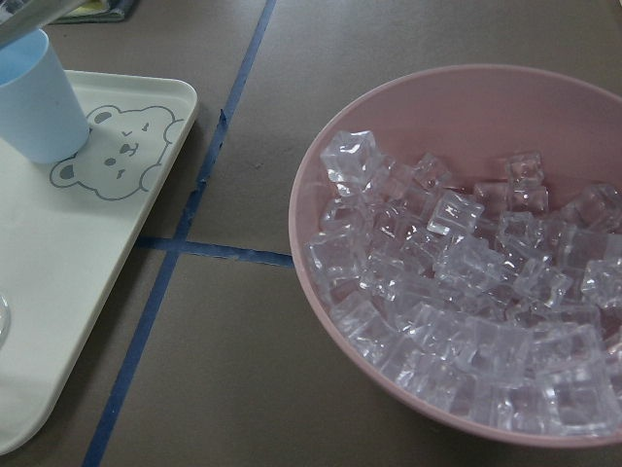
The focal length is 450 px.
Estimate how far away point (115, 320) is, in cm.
29.8
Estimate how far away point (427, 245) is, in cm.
26.1
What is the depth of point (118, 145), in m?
0.381
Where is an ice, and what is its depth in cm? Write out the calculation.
Pixel: (457, 214)
Edges: (434, 207), (474, 225)
Size in the image = sqrt((474 - 434)^2 + (225 - 207)^2) = 44 px
Physical size ≈ 2.5 cm
Depth = focal length * physical size / size in the image = 450 * 2.5 / 44 = 25.6 cm
